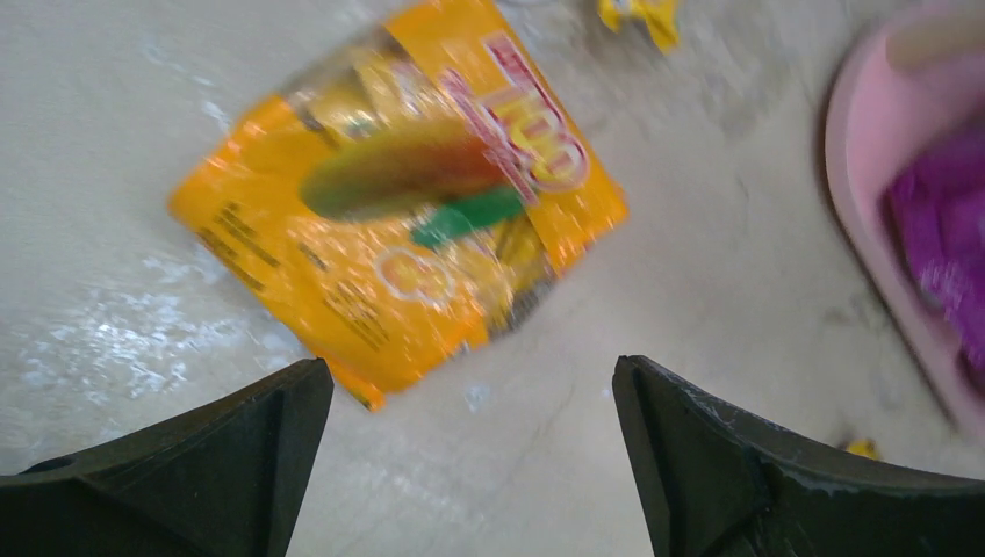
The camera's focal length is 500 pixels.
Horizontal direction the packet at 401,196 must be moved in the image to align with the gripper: right.
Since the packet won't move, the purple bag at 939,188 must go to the left in the image to meet it.
